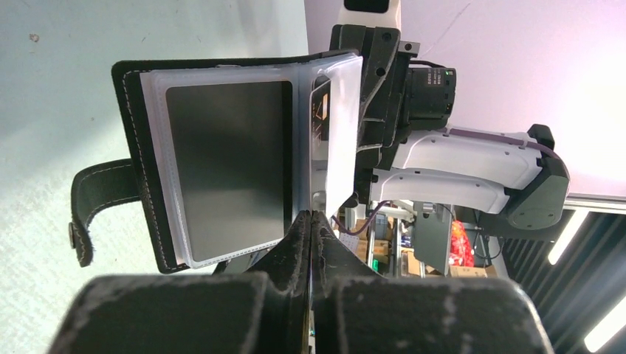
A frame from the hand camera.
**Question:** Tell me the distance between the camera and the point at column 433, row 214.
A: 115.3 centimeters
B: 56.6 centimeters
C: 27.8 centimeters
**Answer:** A: 115.3 centimeters

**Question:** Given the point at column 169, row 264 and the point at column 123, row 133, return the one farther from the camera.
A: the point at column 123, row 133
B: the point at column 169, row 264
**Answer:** A: the point at column 123, row 133

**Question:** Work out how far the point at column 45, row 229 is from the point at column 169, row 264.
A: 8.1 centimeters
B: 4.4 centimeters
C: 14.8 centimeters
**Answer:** A: 8.1 centimeters

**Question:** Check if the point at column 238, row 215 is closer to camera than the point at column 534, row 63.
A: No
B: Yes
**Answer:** B: Yes

